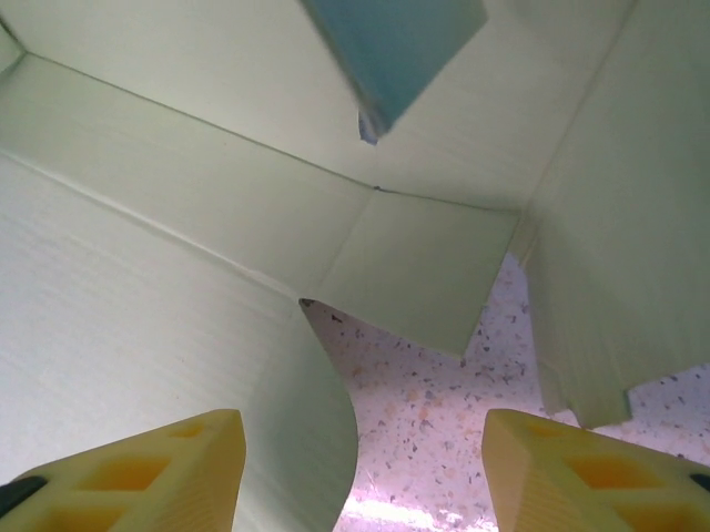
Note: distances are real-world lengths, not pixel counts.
The distance from point 334,360 to point 504,446 is 79 mm.
The distance from the camera to point 504,446 comes out to 82 mm.
Point 124,432 lies at roughly 119 mm from the camera.
The distance from the camera to point 334,360 minus the distance to point 497,494 comes out to 66 mm.
In this image, the depth of point 483,417 is roughly 143 mm.
The camera sees point 494,357 at a depth of 143 mm.
